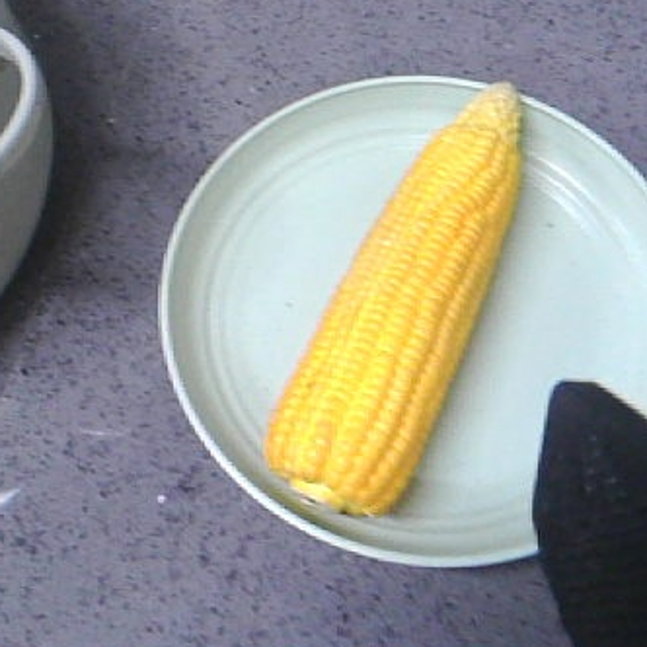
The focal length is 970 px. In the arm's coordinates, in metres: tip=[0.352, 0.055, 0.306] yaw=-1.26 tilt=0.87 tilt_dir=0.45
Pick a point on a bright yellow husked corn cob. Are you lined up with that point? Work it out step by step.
Bright yellow husked corn cob: at (363, 394)
Where the gripper would land if it went straight down: (353, 631)
Gap right in the image ~ 0.008 m
Gap up in the image ~ 0.068 m
Image right, in the arm's axes = (cos(yaw), sin(yaw)) = (cos(-1.26), sin(-1.26)) = (0.306, -0.952)
Image up, in the arm's axes = (-sin(yaw), cos(yaw)) = (0.952, 0.306)
Move = gap right * image right + gap up * image up = 0.008 * (0.306, -0.952) + 0.068 * (0.952, 0.306) = (0.067, 0.013) m
Target = tip + move = (0.352, 0.055) + (0.067, 0.013) = (0.419, 0.068) m
Distance to move = sqrt(0.067**2 + 0.013**2) = 0.068 m
Lined up (within 0.02 m)? 0.068 >= 0.02, so no
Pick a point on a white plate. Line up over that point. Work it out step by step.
White plate: at (593, 301)
Where the gripper would land if it went straight down: (353, 631)
Gap right in the image ~ 0.096 m
Gap up in the image ~ 0.114 m
Image right, in the arm's axes = (cos(yaw), sin(yaw)) = (cos(-1.26), sin(-1.26)) = (0.306, -0.952)
Image up, in the arm's axes = (-sin(yaw), cos(yaw)) = (0.952, 0.306)
Move = gap right * image right + gap up * image up = 0.096 * (0.306, -0.952) + 0.114 * (0.952, 0.306) = (0.138, -0.057) m
Target = tip + move = (0.352, 0.055) + (0.138, -0.057) = (0.490, -0.002) m
Distance to move = sqrt(0.138**2 + (-0.057)**2) = 0.149 m
Lined up already (within 0.02 m)? 0.149 >= 0.02, so no
